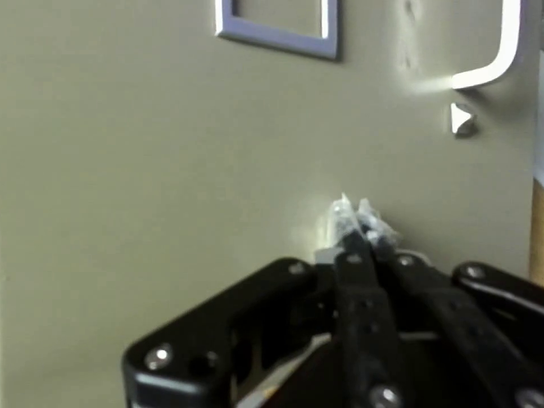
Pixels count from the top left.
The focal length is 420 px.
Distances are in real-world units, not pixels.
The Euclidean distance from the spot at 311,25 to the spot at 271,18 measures 19 mm.
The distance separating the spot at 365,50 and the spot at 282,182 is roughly 75 mm.
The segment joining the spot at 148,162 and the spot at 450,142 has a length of 153 mm.
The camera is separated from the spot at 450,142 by 217 mm.
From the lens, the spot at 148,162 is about 163 mm away.
